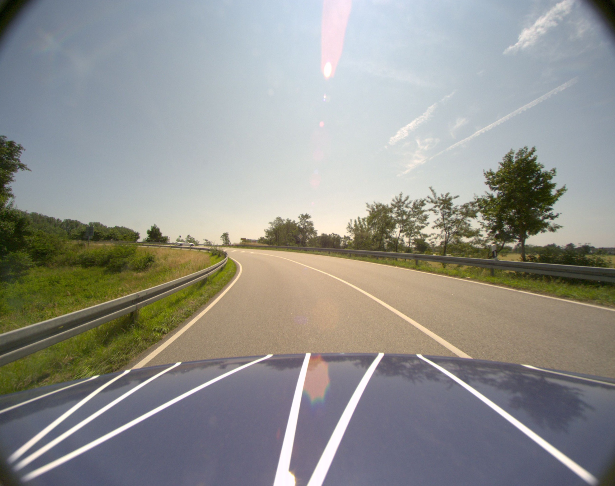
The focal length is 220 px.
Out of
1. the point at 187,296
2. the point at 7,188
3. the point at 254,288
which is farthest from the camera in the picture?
the point at 7,188

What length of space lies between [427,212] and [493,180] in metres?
8.47

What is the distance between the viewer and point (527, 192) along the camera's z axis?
10.1 meters

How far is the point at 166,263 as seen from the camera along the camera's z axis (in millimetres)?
29282

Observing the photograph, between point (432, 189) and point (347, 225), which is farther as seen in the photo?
point (347, 225)

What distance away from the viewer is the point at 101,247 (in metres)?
44.4

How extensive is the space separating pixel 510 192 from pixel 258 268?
1401cm

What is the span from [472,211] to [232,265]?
1907 cm

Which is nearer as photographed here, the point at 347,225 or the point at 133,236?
the point at 347,225

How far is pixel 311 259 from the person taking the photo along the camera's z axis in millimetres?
19741

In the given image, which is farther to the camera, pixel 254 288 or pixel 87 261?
pixel 87 261

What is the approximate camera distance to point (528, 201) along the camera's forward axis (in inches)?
395

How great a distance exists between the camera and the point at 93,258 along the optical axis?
38.9 meters

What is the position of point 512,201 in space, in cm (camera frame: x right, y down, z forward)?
(995, -213, 1055)

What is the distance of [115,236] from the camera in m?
79.0

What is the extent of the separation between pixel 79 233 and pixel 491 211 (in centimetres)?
11062

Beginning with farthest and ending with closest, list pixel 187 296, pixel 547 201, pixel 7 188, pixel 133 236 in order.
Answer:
pixel 133 236
pixel 7 188
pixel 547 201
pixel 187 296

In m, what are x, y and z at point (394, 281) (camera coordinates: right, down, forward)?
(3.38, 1.41, 8.48)

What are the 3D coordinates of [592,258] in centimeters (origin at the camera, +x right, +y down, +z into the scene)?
(1074, 50, 816)

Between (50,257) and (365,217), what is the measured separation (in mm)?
58142

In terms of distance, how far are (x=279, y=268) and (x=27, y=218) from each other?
31.9 meters

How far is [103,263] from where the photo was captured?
3770cm

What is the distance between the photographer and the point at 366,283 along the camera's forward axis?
26.9 feet
